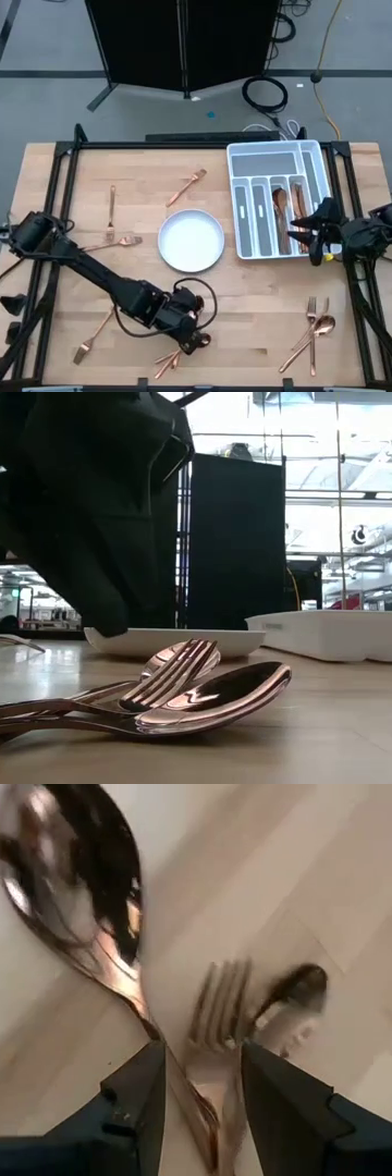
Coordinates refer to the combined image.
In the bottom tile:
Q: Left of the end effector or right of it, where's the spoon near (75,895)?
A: left
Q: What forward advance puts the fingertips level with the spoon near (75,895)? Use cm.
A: 3.1 cm
